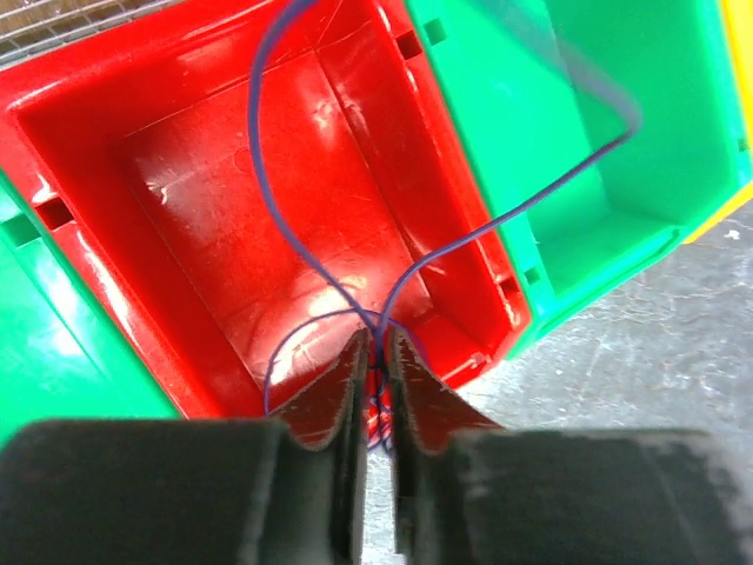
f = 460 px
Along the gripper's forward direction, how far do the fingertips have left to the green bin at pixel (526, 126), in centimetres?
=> approximately 13.8 centimetres
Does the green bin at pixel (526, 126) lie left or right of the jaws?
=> right
